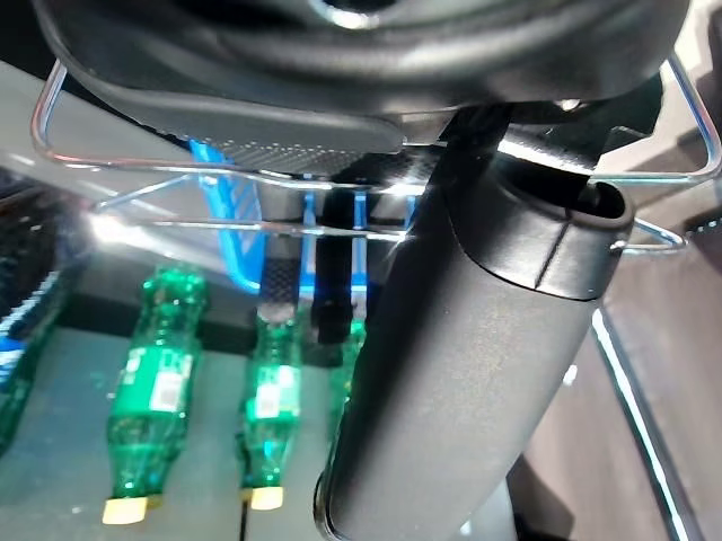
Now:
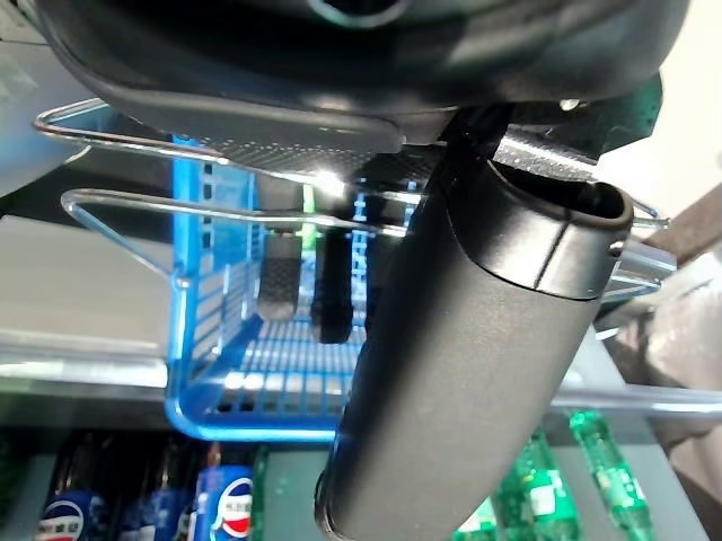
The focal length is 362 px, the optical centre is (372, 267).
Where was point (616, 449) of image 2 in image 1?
hidden
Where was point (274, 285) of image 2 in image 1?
moved
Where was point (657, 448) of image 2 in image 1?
hidden
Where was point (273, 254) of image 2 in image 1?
moved
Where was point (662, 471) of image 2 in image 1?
hidden
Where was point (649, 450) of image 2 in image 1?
hidden
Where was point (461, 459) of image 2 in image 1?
moved
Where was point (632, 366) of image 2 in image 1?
hidden
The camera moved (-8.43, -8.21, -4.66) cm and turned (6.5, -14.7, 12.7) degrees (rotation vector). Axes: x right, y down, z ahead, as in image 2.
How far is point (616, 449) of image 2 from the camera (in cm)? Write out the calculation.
Match in image 1: hidden, so can't triangulate
Depth ≈ 59.1 cm
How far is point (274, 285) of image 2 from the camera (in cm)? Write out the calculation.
Match in image 1: it moved, so can't triangulate
Depth ≈ 18.4 cm
